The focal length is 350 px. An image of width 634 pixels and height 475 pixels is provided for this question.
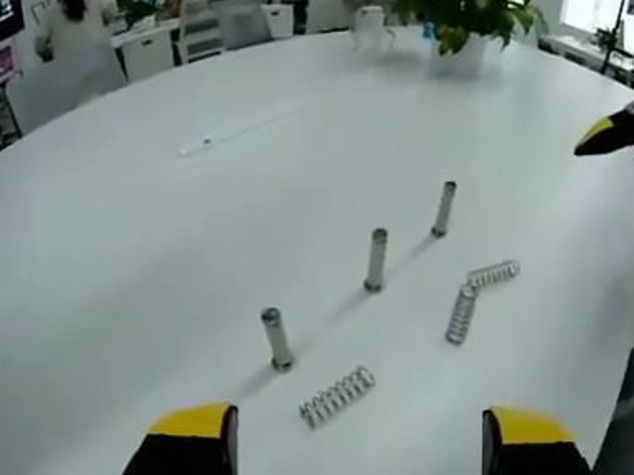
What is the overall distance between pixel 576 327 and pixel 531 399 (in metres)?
0.090

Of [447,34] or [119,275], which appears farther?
[447,34]

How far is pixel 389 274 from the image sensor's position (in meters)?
0.297

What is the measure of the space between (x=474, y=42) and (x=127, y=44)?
2.633m

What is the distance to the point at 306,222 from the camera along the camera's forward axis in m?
0.352

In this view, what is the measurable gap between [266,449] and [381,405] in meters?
0.081

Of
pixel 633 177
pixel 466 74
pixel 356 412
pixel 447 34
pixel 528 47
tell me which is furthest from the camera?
pixel 528 47

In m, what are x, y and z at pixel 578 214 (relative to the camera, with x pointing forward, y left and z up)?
(0.353, -0.323, 0.033)

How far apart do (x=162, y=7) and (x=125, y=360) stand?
149.23 inches

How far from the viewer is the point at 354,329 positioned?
10.11 inches

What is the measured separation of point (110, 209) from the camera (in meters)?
0.393

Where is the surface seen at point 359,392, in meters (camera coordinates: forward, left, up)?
(0.218, -0.026, -0.103)

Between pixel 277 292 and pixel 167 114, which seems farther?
pixel 167 114

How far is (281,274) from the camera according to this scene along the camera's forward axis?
302 mm

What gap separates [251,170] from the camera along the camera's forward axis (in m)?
0.434

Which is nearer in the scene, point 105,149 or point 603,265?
point 603,265

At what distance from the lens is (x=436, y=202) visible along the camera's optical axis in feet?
1.216

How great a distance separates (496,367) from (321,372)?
5.04 inches

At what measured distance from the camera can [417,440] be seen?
0.189m

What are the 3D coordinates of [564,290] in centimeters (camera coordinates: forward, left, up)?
(26.6, -22.8, -4.9)

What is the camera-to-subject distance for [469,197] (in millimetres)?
377

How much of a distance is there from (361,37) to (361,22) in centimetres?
4.8

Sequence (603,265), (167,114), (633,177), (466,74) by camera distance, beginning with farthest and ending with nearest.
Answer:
(466,74) → (167,114) → (633,177) → (603,265)
